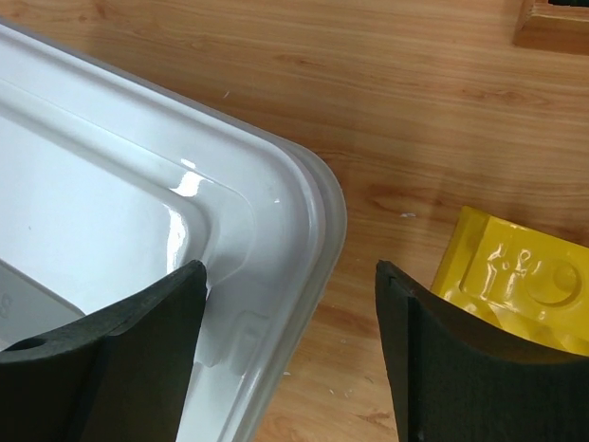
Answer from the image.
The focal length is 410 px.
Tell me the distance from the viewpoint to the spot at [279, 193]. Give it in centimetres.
~13.3 cm
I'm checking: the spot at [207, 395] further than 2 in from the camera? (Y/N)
Y
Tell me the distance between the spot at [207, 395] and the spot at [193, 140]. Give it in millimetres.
~90 mm
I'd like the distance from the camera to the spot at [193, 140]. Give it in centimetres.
~14.3 cm
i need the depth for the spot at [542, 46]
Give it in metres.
~0.246 m
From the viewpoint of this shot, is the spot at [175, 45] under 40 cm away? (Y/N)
Y
